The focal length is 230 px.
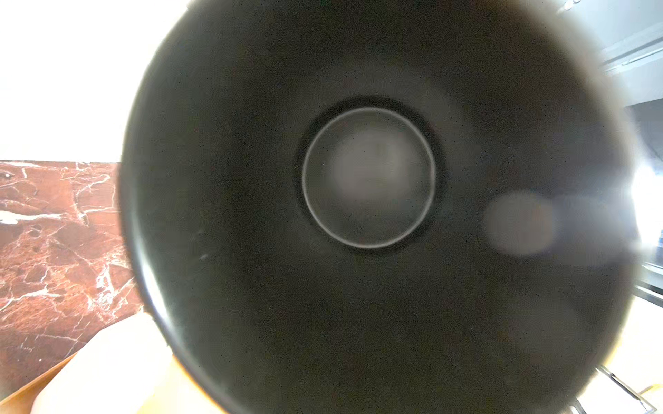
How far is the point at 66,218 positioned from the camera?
1.199 ft

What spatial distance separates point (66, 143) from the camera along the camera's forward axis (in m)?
0.455

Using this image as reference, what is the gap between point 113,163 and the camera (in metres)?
0.511

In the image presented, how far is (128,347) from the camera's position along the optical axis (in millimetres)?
218

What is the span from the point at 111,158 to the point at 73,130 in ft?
0.294

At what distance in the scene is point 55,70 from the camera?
1.205 feet

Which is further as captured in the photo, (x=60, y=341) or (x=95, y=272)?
(x=95, y=272)

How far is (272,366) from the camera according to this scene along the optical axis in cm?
5.8

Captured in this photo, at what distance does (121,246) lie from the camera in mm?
401

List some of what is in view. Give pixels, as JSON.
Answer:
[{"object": "mug", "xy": [358, 286]}]

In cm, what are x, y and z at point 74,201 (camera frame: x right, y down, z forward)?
(-43.3, -0.7, 39.2)

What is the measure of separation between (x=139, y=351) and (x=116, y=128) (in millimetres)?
508

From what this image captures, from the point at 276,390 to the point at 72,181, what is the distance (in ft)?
1.905

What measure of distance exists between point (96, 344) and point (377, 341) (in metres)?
0.278

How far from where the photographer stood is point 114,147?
54.3 centimetres

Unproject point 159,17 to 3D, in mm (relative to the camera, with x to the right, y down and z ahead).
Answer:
(-316, -327, 430)

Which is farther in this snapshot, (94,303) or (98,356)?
(94,303)
